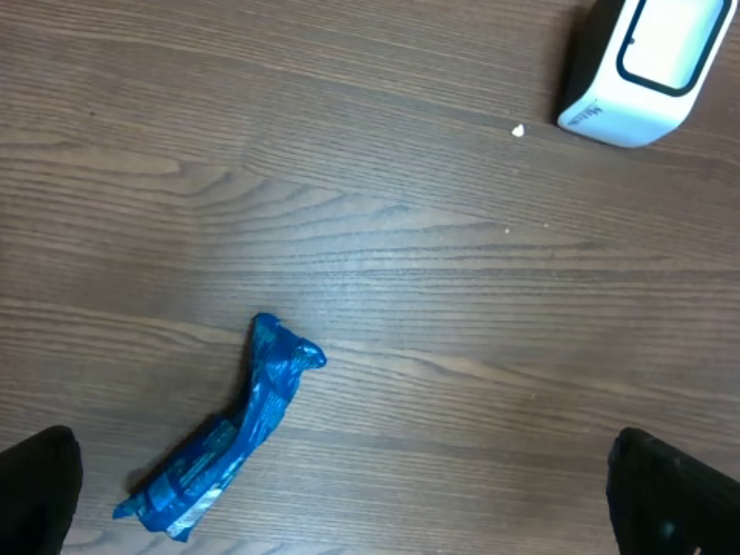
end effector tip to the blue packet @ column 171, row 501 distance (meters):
0.30
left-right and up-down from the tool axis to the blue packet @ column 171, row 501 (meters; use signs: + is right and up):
(-0.11, -0.22)
